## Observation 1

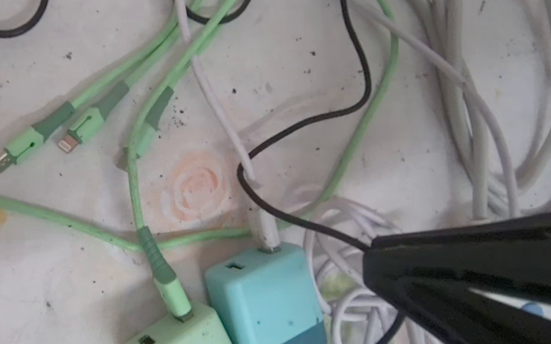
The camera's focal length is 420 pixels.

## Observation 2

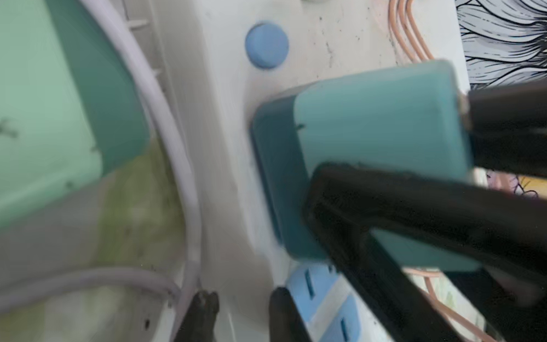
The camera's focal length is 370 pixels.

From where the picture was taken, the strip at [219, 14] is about 0.09 meters away.
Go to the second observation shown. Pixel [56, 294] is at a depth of 0.09 meters.
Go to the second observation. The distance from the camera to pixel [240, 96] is 0.10 meters.
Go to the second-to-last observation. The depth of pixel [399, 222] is 0.26 meters.
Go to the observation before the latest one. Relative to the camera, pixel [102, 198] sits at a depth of 0.17 meters.
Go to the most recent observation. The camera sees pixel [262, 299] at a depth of 0.11 meters.
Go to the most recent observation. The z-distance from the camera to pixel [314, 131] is 0.08 meters.
